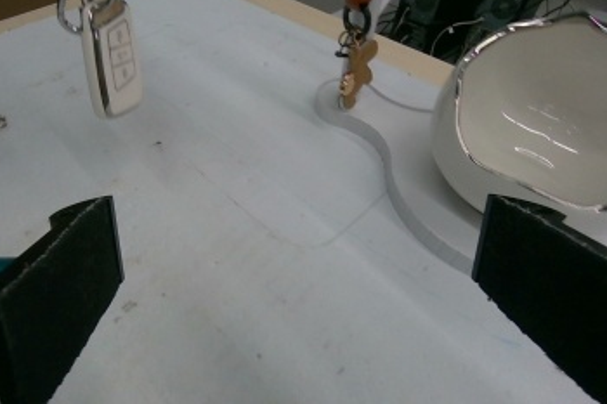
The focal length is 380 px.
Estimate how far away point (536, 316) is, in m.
0.077
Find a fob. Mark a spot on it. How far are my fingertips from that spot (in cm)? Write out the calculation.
Where the fingertips would meet: pixel (286, 217), depth ≈ 11.2 cm
Fob: pixel (110, 45), depth ≈ 22.0 cm
Ahead = object depth − fingertip depth = 22.0 − 11.2 = 10.8 cm
Right of the fingertips ≈ -9.4 cm
Down from the fingertips ≈ -9.4 cm
Distance = √(ahead² + right² + down²) = √(10.8² + (-9.4)² + (-9.4)²) = 17.1 cm
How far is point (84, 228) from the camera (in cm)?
7.5
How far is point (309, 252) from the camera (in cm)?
24.9
